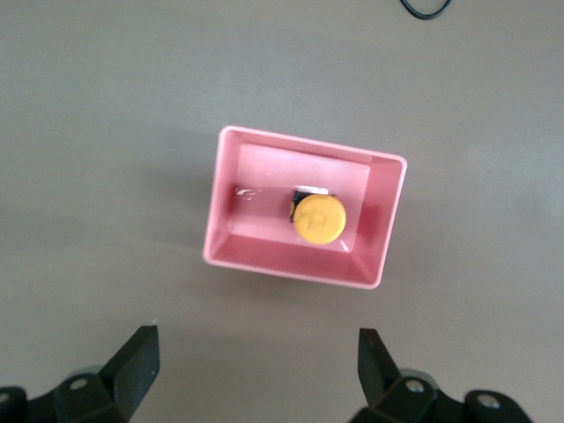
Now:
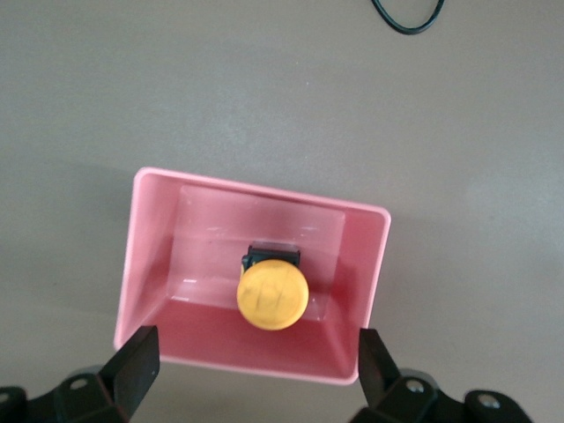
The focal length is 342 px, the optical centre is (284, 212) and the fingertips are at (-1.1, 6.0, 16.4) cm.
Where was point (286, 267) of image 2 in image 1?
[330, 198]
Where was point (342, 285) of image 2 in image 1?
[366, 222]
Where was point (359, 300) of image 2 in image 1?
[381, 230]
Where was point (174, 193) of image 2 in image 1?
[237, 149]
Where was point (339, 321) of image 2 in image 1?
[364, 247]
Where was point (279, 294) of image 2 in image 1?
[325, 218]
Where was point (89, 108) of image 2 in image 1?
[168, 82]
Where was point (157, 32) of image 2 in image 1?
[222, 20]
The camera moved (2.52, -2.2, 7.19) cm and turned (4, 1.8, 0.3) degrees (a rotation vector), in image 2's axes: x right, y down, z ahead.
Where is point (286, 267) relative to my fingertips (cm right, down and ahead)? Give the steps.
Match in image 1: (330, 198)
Lens distortion: small
With the camera's turn undone = (330, 198) rotated by (-4, -1.8, -0.3) degrees = (319, 222)
Disparity in y = 222 - 267 = -45 px
Pixels from centre = 222 - 212 = 10 px
Depth = (focal length × move down - pixels from centre × move ahead) / disparity = (342 × (-2.2) - 10 × 7.19) / (-45) = (-752.4 - 71.9) / (-45) = -824.3 / (-45) = 18.3 cm
Right of the camera = (x - centre x) × depth / focal length = (286 - 284) × 18.3 / 342 = 0.1 cm
Down from the camera = (y - centre y) × depth / focal length = (267 - 212) × 18.3 / 342 = 2.9 cm
Offset = (right, down, depth) - fingertips = (0.1, 2.9, 18.3) - (-1.1, 6.0, 16.4) = (1.2, -3.1, 1.9) cm
Is that point where the fingertips would close? no
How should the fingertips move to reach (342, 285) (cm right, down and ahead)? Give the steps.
Match in image 1: (366, 222)
Lens distortion: small
With the camera's turn undone = (366, 222) rotated by (-4, -1.8, -0.3) degrees = (355, 245)
Disparity in y = 245 - 285 = -40 px
Pixels from centre = 245 - 212 = 33 px
Depth = (focal length × move down - pixels from centre × move ahead) / disparity = (342 × (-2.2) - 33 × 7.19) / (-40) = (-752.4 - 237.27) / (-40) = -989.67 / (-40) = 24.7 cm
Right of the camera = (x - centre x) × depth / focal length = (342 - 284) × 24.7 / 342 = 4.2 cm
Down from the camera = (y - centre y) × depth / focal length = (285 - 212) × 24.7 / 342 = 5.3 cm
Offset = (right, down, depth) - fingertips = (4.2, 5.3, 24.7) - (-1.1, 6.0, 16.4) = (5.3, -0.7, 8.3) cm
Is that point where the fingertips would close? no
